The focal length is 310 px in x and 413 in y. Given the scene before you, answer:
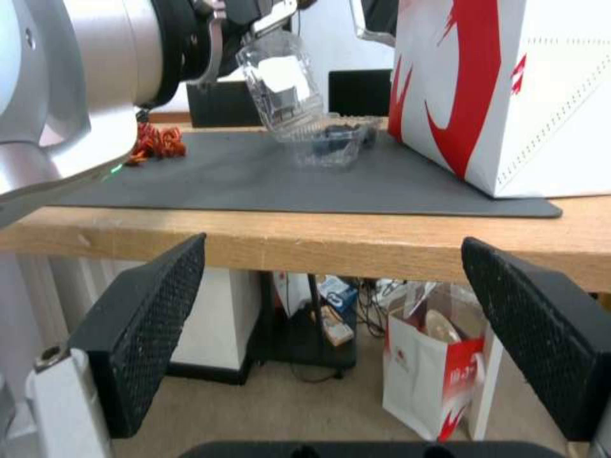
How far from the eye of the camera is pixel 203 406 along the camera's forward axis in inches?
43.88

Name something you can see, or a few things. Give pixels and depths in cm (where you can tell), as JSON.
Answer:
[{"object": "bag", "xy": [508, 89], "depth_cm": 24.7}, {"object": "lid", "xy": [284, 83]}]

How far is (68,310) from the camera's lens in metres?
1.125

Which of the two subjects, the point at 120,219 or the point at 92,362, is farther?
the point at 120,219

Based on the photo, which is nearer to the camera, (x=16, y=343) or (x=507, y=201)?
(x=507, y=201)

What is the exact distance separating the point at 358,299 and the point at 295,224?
4.372ft

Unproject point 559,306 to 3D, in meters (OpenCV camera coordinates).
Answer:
(0.064, 0.015, 0.078)

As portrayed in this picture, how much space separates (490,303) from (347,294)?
1.382 meters

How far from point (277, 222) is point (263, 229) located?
1.5cm

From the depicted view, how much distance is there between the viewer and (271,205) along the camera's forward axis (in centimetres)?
28.0

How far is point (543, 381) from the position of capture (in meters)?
0.081

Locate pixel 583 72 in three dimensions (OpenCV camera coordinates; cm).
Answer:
(22.4, -9.6, 24.8)

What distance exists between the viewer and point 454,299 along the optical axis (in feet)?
3.377

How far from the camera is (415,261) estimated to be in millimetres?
217

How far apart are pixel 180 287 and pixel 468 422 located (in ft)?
3.787

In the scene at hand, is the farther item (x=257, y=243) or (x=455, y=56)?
(x=455, y=56)

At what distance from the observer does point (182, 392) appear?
45.92 inches

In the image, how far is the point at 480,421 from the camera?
945mm
